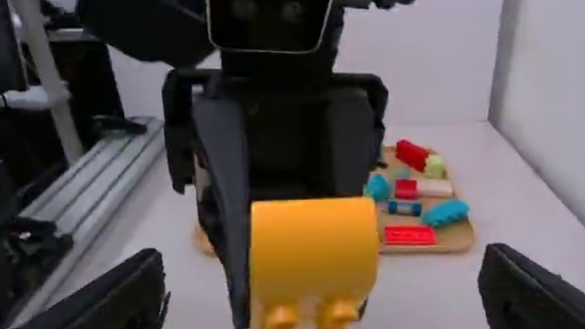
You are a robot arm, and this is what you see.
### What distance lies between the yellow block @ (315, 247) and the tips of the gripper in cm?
The yellow block @ (315, 247) sits 0.6 cm from the gripper's fingertips.

